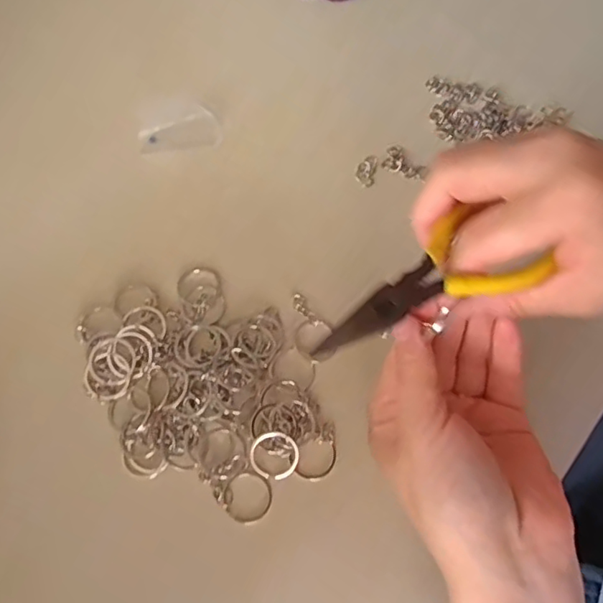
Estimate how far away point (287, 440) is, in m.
0.290
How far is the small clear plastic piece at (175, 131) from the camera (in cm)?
35.0
